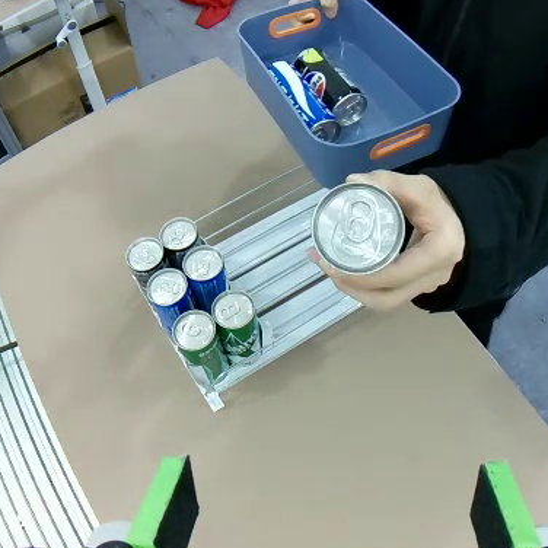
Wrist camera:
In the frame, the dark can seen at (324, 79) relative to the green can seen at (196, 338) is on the right.
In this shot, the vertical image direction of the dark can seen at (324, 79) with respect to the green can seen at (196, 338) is up.
